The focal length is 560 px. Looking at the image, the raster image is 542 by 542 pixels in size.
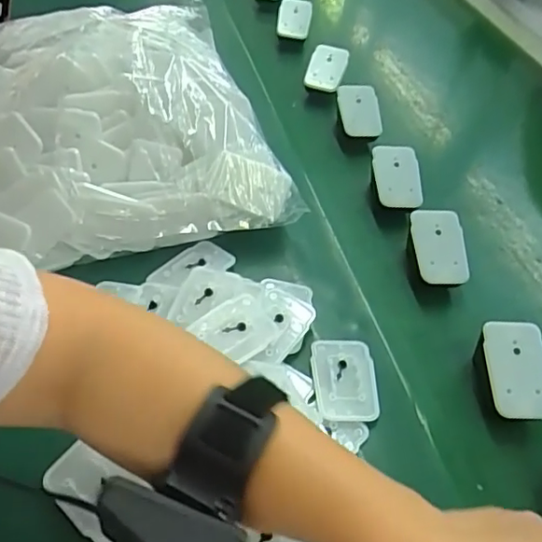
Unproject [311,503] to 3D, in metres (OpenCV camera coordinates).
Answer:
(0.017, 0.099, 0.239)

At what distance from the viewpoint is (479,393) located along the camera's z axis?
41.2cm

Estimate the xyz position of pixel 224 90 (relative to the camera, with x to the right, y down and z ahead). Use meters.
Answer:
(-0.041, -0.158, 0.496)

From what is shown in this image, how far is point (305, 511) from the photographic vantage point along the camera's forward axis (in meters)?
0.24

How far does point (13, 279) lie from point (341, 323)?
0.836 ft

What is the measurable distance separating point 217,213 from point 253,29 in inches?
17.72

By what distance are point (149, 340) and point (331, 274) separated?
228 mm

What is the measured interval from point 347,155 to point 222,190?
0.18 meters

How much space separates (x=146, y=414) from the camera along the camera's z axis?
0.28 meters

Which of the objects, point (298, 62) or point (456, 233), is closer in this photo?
point (456, 233)

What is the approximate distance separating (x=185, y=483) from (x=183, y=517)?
0.01 metres

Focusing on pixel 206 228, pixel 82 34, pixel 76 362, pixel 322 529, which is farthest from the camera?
pixel 82 34

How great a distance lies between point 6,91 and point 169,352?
0.34 m

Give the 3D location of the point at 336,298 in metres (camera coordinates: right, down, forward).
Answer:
(0.053, 0.023, 0.454)

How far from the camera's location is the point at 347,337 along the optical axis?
1.424 ft

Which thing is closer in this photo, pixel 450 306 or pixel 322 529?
pixel 322 529

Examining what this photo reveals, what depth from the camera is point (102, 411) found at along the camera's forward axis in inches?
10.83

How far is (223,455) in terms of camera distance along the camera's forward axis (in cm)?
24.8

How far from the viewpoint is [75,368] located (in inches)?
10.53

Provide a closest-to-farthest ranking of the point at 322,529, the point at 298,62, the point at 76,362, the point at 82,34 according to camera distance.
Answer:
the point at 322,529
the point at 76,362
the point at 82,34
the point at 298,62

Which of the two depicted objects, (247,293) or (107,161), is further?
(107,161)

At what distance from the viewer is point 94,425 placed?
27.6 cm

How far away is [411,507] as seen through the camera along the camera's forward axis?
248mm
